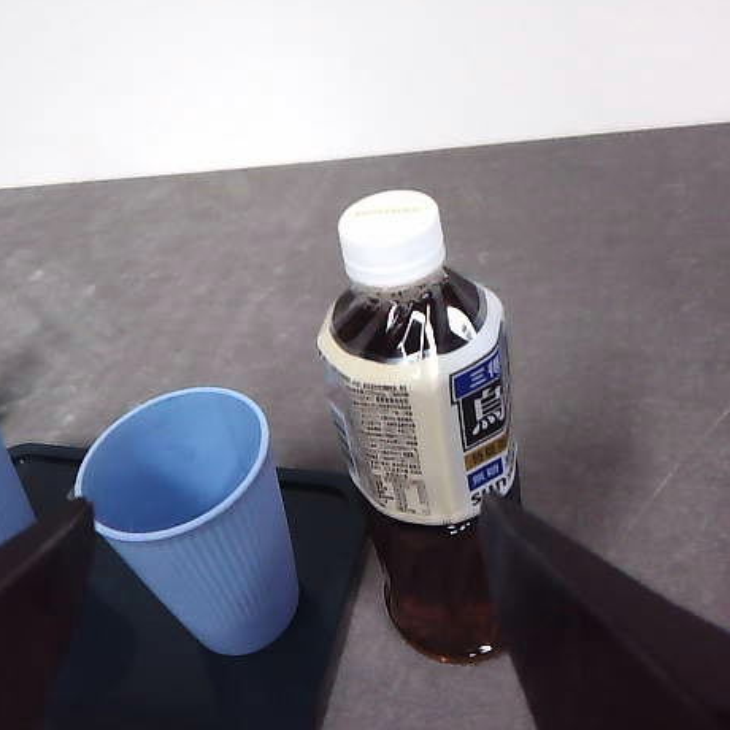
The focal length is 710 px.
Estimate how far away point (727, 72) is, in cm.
58.0
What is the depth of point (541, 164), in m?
0.623
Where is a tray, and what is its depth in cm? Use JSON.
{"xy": [134, 670], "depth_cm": 33.8}
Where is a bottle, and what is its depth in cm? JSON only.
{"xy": [411, 340], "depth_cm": 21.2}
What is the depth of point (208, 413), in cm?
32.8
